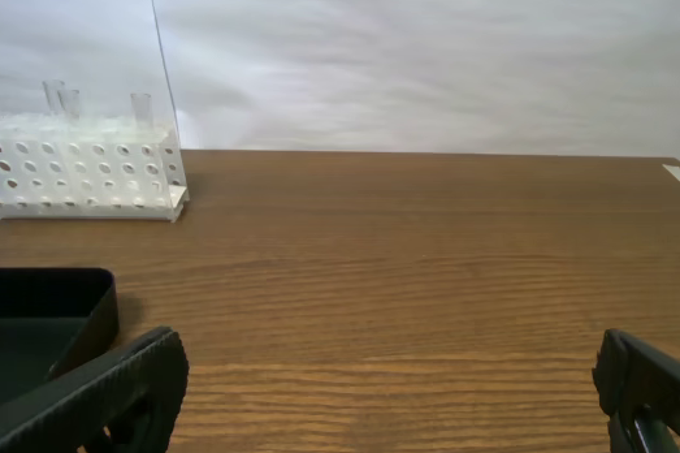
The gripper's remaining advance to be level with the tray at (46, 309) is 0.171 metres.
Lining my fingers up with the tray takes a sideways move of 0.262 metres left.
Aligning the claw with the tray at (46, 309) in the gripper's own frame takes 0.262 metres left and 0.133 metres down.
